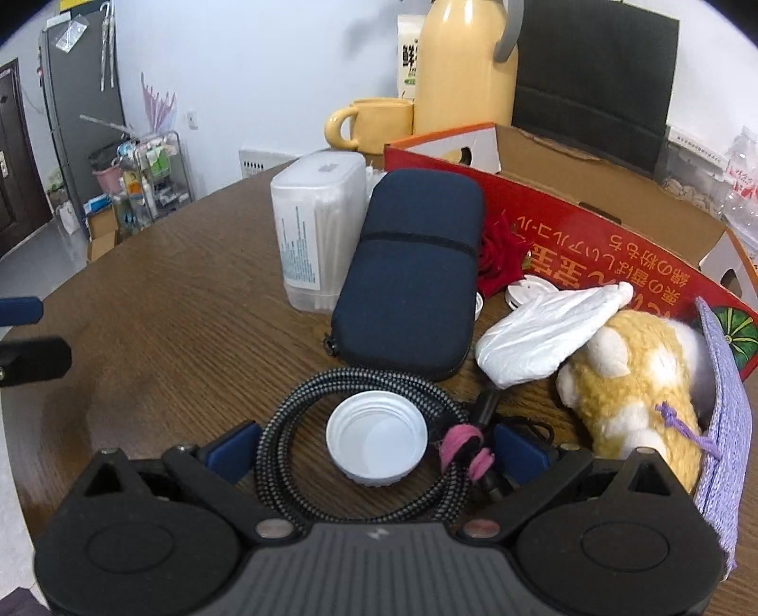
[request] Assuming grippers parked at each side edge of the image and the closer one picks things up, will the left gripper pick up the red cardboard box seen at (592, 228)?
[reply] no
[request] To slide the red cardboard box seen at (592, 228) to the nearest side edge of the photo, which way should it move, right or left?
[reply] right
